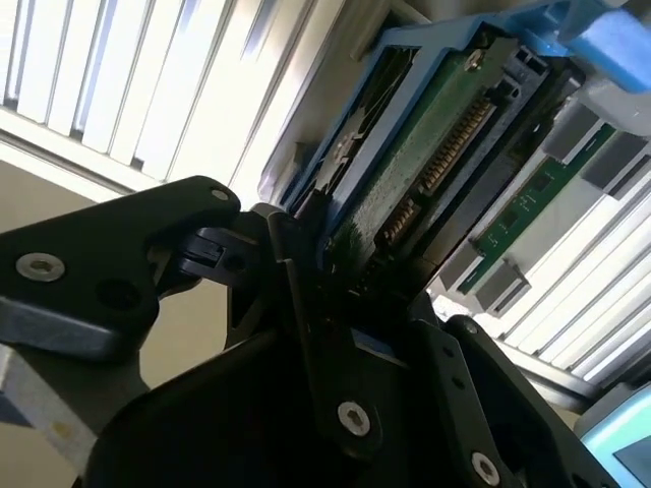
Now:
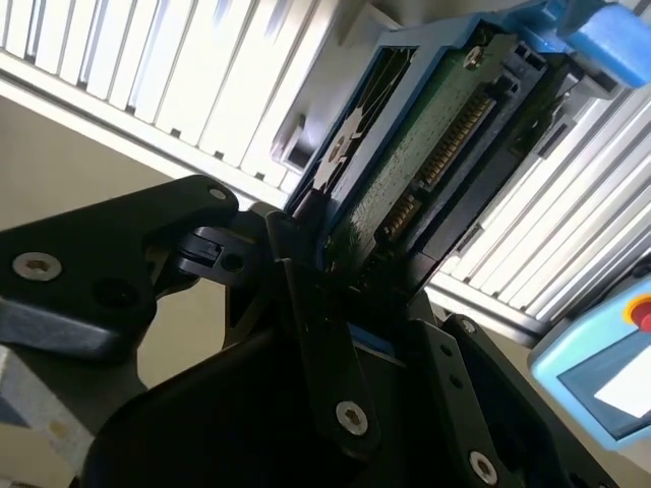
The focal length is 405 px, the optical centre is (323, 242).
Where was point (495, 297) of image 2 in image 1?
[536, 356]
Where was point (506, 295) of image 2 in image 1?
[548, 355]
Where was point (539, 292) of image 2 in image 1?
[588, 352]
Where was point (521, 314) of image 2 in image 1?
[566, 375]
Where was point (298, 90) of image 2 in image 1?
[292, 116]
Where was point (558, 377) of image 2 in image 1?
[615, 454]
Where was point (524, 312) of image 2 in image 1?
[569, 373]
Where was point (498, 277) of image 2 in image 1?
[539, 335]
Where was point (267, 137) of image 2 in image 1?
[253, 174]
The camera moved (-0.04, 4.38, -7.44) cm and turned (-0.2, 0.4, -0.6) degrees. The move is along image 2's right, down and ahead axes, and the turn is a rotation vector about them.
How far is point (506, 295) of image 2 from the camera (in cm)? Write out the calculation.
Match in image 1: (548, 355)
Lens distortion: small
Corrected for the turn = (548, 355) rotated by (0.2, -0.4, 0.6) degrees = (543, 355)
Parallax in y = 355 - 295 = 60 px
Pixels from centre = 355 - 242 = 113 px
Depth = (focal length * move down - pixels from centre * move ahead) / parallax = (405 * 4.38 - 113 * (-7.44)) / 60 = (1773.9 - (-840.72)) / 60 = 2614.62 / 60 = 43.6 cm
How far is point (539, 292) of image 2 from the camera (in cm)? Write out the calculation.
Match in image 1: (588, 352)
Lens distortion: small
Corrected for the turn = (588, 352) rotated by (0.2, -0.4, 0.6) degrees = (583, 353)
Parallax in y = 353 - 292 = 61 px
Pixels from centre = 353 - 242 = 111 px
Depth = (focal length * move down - pixels from centre * move ahead) / parallax = (405 * 4.38 - 111 * (-7.44)) / 61 = (1773.9 - (-825.84)) / 61 = 2599.74 / 61 = 42.6 cm
